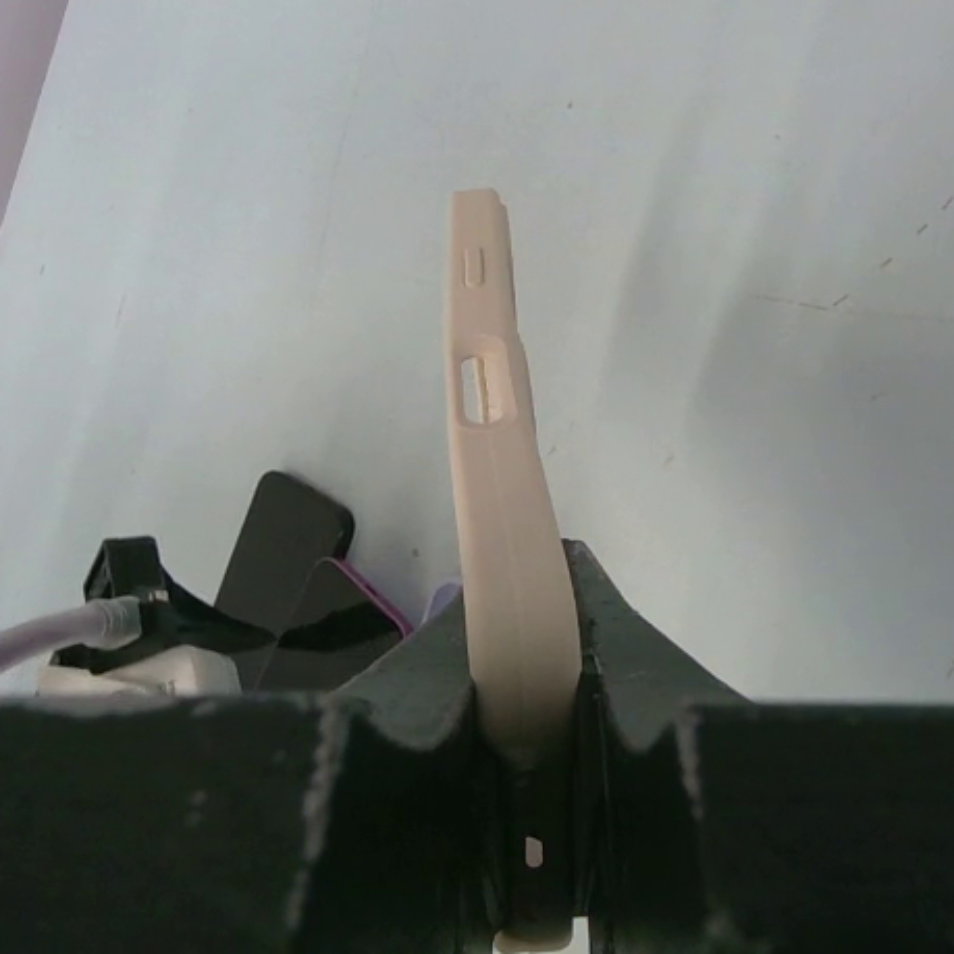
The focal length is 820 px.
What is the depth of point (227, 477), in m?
0.472
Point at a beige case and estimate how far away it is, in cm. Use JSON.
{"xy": [524, 649], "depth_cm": 9.0}
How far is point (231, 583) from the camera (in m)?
0.445
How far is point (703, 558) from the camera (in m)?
0.303
